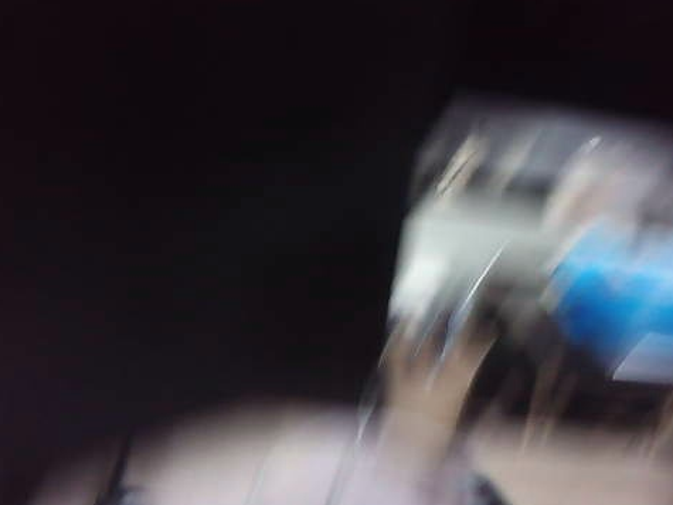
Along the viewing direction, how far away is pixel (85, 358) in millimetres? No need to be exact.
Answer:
388 millimeters
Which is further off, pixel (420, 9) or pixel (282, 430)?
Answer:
pixel (282, 430)
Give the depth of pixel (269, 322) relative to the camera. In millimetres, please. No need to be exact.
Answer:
470 millimeters
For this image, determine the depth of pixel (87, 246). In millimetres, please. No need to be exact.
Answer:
360 millimeters
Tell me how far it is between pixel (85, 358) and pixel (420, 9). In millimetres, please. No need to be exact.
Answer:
295 millimeters
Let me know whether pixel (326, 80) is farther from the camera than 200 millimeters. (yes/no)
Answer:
yes
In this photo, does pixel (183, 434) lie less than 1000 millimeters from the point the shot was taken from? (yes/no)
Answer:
yes
